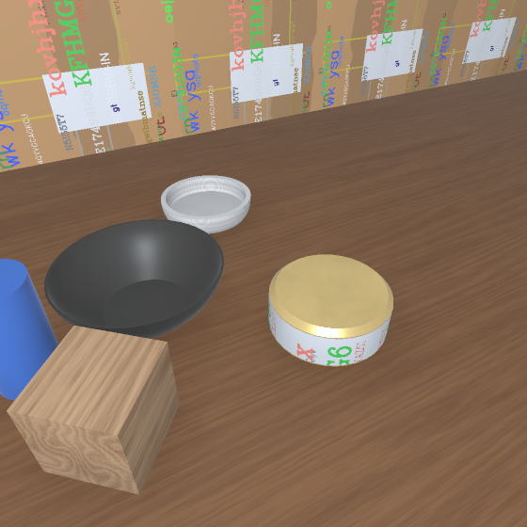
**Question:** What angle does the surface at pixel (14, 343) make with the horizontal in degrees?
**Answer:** 90

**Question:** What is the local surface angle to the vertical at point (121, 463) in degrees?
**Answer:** 0

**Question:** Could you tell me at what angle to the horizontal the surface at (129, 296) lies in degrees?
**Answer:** 0

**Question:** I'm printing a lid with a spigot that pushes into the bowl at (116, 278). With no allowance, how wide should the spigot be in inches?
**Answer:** 4.6

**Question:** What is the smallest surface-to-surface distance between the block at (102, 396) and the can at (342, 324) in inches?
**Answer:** 3.0

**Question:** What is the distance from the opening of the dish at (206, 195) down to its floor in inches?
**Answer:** 0.6

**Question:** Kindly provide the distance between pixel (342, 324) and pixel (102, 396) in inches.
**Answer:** 5.6

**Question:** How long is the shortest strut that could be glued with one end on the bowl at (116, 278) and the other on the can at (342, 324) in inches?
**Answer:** 1.4

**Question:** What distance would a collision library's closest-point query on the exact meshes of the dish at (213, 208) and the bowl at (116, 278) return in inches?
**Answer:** 1.9

